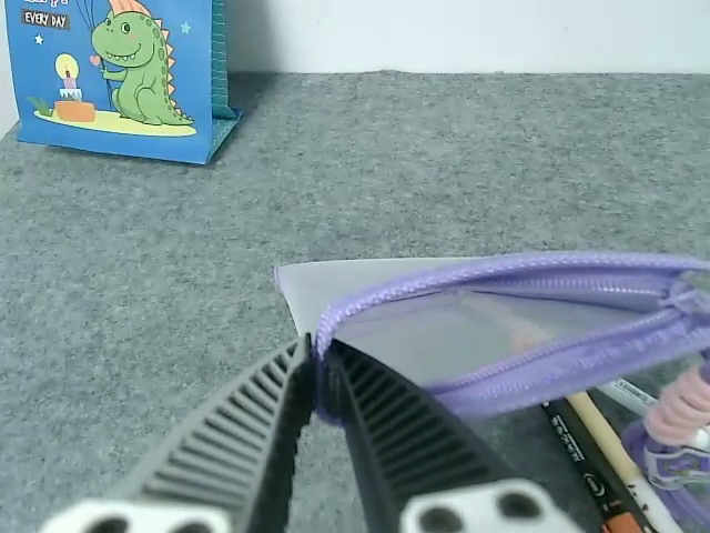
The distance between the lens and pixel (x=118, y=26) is 415mm.
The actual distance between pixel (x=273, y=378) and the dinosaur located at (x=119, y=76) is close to 409mm.
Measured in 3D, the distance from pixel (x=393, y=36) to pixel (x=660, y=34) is 235mm.
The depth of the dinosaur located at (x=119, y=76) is 428mm.
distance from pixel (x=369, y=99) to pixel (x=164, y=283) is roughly 256mm
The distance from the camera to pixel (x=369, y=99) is 476mm.
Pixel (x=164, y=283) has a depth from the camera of 361mm.
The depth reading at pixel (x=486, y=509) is 74mm.
